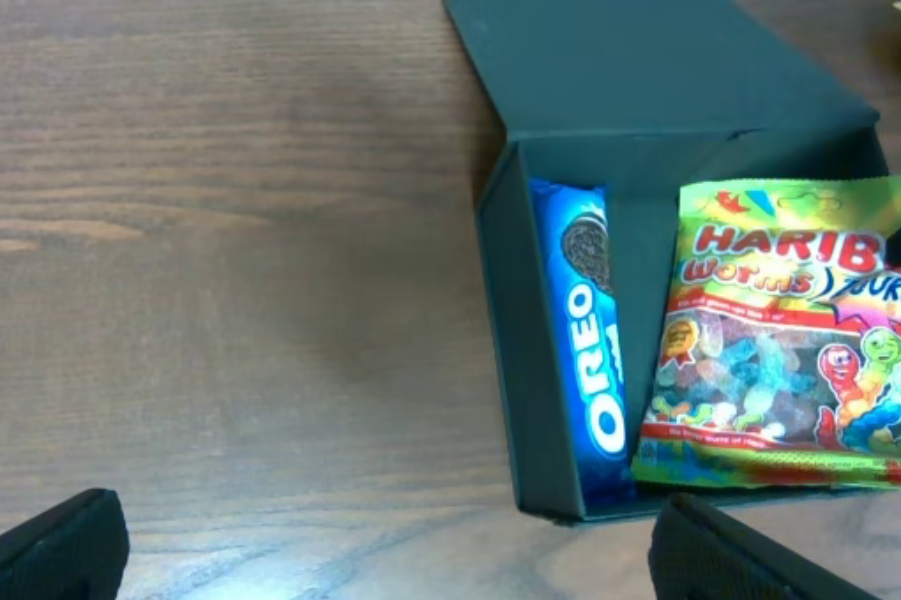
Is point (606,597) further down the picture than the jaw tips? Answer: Yes.
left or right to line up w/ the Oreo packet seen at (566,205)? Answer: Right, I think.
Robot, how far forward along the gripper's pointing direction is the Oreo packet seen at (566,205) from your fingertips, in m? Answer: Around 0.241 m forward.
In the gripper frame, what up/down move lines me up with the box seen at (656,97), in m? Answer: You'd move 0.044 m up.
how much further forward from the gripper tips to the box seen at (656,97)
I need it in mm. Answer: That'd be 256 mm.
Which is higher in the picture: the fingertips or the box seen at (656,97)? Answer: The box seen at (656,97) is higher in the picture.
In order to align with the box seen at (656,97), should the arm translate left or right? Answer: Right for the box seen at (656,97).
